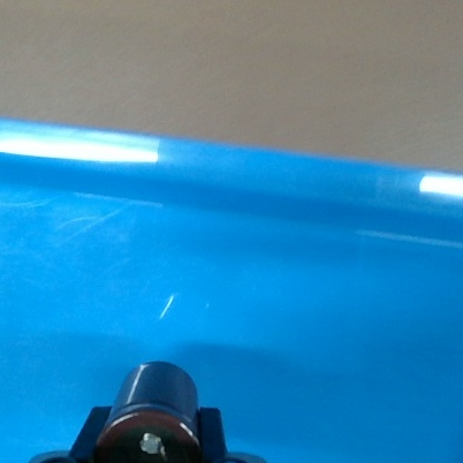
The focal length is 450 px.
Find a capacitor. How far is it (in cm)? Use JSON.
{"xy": [149, 452], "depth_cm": 12.5}
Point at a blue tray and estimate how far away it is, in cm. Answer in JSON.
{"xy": [354, 308], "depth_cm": 19.0}
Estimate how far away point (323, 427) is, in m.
0.203
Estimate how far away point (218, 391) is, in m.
0.203
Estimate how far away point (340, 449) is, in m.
0.205
